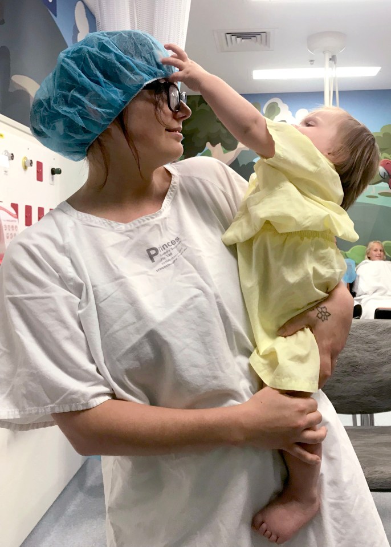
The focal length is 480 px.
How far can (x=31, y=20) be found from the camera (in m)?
2.43

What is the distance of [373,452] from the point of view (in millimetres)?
1740

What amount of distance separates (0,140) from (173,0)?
0.91 metres

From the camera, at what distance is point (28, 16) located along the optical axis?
94.0 inches

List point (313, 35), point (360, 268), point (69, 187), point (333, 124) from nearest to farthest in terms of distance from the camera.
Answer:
point (333, 124) < point (69, 187) < point (313, 35) < point (360, 268)

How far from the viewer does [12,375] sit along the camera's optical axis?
83 cm

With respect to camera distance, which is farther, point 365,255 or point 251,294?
point 365,255

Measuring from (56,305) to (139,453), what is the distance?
29 centimetres

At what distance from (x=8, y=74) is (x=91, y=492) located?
2159mm

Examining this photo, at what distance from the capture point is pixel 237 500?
860 mm

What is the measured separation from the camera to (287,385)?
2.81 ft

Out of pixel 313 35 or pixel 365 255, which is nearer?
pixel 313 35

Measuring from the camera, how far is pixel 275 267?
0.95 m

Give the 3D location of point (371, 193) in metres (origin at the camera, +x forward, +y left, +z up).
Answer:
(6.27, -2.31, 1.05)

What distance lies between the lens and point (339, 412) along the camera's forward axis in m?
2.01

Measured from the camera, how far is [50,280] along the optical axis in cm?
83

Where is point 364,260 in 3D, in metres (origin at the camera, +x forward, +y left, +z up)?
(6.05, -2.14, 0.16)

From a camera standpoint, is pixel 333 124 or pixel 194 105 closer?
pixel 333 124

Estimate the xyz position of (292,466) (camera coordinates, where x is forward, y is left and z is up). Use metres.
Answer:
(0.88, -0.18, -0.35)

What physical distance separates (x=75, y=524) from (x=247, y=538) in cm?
177

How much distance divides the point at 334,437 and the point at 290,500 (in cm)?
16

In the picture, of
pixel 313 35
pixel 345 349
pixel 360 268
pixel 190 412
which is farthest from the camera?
pixel 360 268

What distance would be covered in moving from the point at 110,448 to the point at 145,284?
0.29 meters
